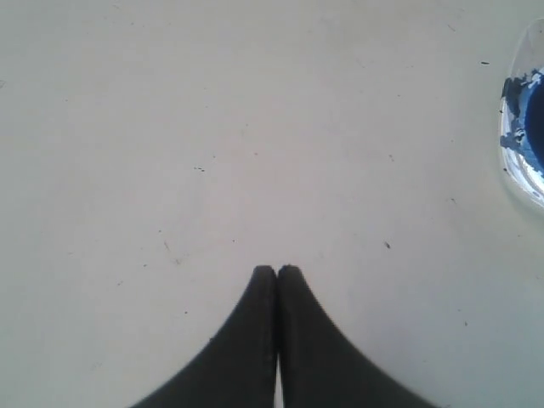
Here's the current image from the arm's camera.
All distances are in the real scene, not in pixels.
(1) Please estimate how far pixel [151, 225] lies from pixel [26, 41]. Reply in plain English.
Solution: Roughly 0.340 m.
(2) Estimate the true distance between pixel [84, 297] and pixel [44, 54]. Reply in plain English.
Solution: Just about 0.321 m.
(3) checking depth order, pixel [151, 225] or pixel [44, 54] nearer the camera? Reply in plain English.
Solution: pixel [151, 225]
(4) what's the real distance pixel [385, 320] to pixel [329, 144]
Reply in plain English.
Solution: I get 0.142 m.
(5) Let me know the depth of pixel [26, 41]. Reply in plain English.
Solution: Estimated at 0.484 m.
